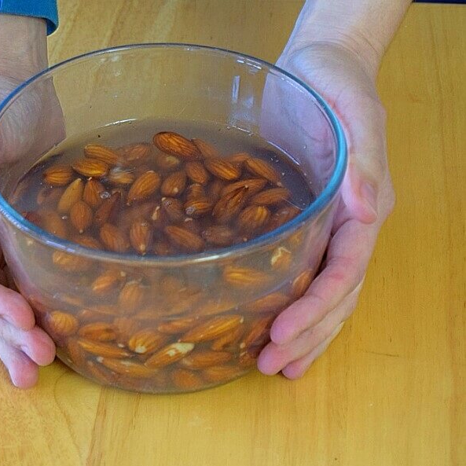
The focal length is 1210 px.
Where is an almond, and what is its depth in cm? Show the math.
Location: (212, 328)
Opposite edges: (181, 340), (242, 317)
Size in pixels = √((242 - 181)² + (340 - 317)²) = 65 px
True size ≈ 2.8 cm
Distance = focal length · true size / size in pixels = 1210 · 2.8 / 65 = 52.1 cm
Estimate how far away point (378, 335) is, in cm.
59.7
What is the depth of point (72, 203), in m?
0.563
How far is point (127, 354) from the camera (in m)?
0.535
